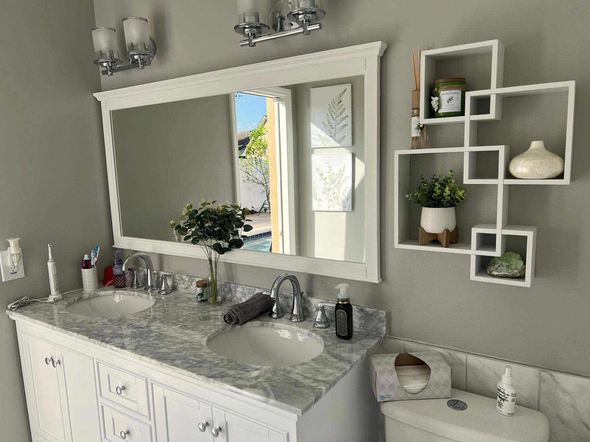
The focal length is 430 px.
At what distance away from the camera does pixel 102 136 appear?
2363 millimetres

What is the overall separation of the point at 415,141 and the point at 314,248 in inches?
22.0

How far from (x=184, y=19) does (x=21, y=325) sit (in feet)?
5.22

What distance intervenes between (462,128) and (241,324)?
1.06 metres

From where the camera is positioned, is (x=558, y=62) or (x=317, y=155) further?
(x=317, y=155)

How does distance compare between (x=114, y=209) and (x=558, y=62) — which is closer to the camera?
(x=558, y=62)

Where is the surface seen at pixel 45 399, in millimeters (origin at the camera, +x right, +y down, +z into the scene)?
(-1142, 818, 1970)

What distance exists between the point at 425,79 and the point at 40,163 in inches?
71.7

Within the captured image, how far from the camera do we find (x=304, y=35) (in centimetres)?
164

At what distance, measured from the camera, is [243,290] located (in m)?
1.93

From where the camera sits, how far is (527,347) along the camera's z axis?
1.35 metres

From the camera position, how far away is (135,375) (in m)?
1.54

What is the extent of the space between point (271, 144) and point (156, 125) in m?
0.71

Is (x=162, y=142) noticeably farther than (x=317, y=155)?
Yes

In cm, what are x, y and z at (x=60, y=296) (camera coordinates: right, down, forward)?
(-116, 37, 212)

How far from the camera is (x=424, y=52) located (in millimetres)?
1282

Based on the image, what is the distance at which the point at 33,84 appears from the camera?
206 cm

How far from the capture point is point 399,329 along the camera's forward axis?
1.57m

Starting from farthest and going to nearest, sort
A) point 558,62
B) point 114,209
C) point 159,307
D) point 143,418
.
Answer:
point 114,209 > point 159,307 > point 143,418 > point 558,62

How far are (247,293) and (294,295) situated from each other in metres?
0.32

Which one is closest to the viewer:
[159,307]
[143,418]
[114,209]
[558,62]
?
[558,62]

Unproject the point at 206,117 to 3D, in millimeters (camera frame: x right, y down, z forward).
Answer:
(-395, -462, 1914)

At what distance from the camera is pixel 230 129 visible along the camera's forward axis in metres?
1.84
